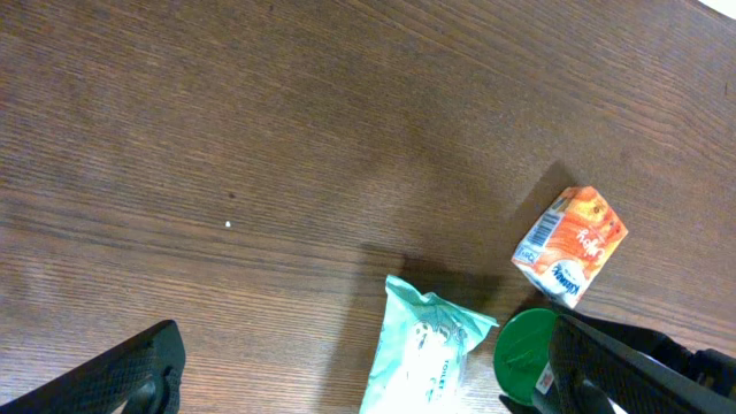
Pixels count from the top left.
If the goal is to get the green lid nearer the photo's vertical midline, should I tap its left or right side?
right

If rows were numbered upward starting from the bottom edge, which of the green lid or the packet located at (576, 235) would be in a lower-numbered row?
the green lid

